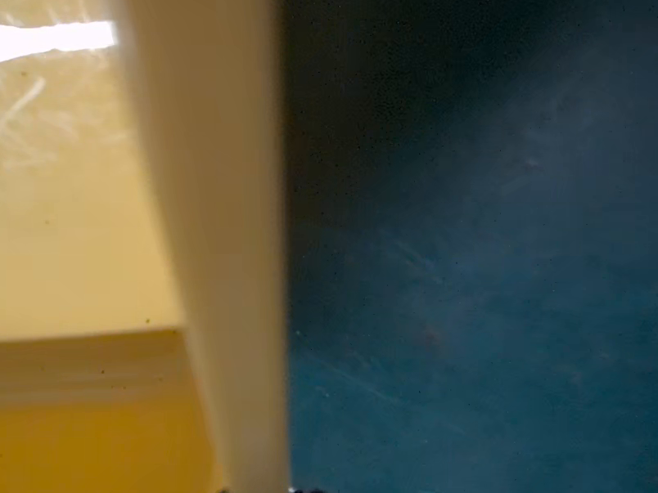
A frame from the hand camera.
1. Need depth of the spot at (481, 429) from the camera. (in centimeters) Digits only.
16
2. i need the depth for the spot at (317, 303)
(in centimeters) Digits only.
13
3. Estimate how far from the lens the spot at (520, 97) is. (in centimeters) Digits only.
8
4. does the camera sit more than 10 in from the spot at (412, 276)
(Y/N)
N
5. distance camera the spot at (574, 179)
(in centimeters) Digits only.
9
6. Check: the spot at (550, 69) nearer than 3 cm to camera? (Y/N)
N
